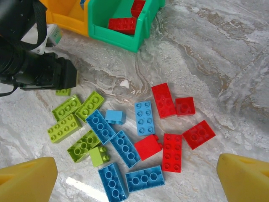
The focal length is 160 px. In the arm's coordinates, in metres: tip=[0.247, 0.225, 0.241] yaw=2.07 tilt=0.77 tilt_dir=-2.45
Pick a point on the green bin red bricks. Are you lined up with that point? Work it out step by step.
Green bin red bricks: pixel (122, 24)
Spot straight below the gripper: (159, 156)
Gap right in the picture ≈ -0.061 m
Gap up in the picture ≈ 0.281 m
Picture right, in the arm's axes = (cos(yaw), sin(yaw)) = (cos(2.07), sin(2.07)) = (-0.479, 0.878)
Picture up, in the arm's axes = (-sin(yaw), cos(yaw)) = (-0.878, -0.479)
Move = gap right × picture right + gap up × picture up = -0.061 × (-0.479, 0.878) + 0.281 × (-0.878, -0.479) = (-0.217, -0.188) m
New position = tip + move = (0.247, 0.225) + (-0.217, -0.188) = (0.030, 0.037) m
Length of the move = √((-0.217)² + (-0.188)²) = 0.287 m
Lined up (within 0.02 m)? 0.287 ≥ 0.02, so no
